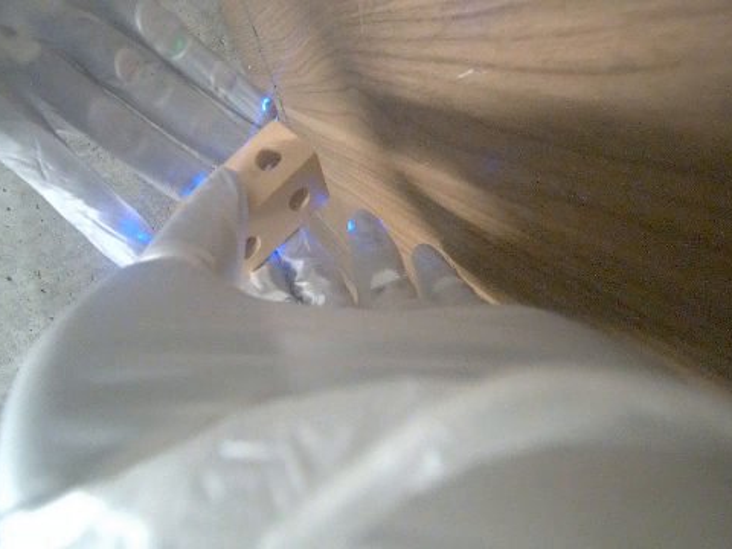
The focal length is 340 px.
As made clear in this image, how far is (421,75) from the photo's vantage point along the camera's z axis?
6.19 inches

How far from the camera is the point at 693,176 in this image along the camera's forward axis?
0.281 feet

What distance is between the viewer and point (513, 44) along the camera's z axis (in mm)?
110

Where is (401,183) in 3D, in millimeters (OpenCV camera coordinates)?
(22, -54, 225)

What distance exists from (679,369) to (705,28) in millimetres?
82

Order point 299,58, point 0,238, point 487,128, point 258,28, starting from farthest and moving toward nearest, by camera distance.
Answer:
1. point 0,238
2. point 258,28
3. point 299,58
4. point 487,128

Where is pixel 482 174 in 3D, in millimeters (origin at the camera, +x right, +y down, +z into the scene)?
(47, -38, 150)

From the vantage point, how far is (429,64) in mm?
149

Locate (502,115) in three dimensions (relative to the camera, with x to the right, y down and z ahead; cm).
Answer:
(4.6, -5.1, 12.6)

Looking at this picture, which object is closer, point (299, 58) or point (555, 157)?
point (555, 157)

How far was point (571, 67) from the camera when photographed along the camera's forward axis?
98 millimetres

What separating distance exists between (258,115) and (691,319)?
0.175 m

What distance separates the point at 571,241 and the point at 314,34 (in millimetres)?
220

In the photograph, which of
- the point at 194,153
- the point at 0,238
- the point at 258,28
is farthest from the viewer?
the point at 0,238

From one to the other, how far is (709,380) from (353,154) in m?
0.244

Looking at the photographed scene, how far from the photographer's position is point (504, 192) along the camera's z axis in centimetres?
14.4

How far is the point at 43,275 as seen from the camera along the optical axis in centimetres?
61.0

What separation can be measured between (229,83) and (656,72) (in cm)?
15.5

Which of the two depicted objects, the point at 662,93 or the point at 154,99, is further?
the point at 154,99

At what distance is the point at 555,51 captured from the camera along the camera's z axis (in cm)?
10.0

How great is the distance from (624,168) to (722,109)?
0.072ft

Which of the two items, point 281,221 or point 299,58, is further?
point 299,58

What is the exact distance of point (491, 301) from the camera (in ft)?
0.620
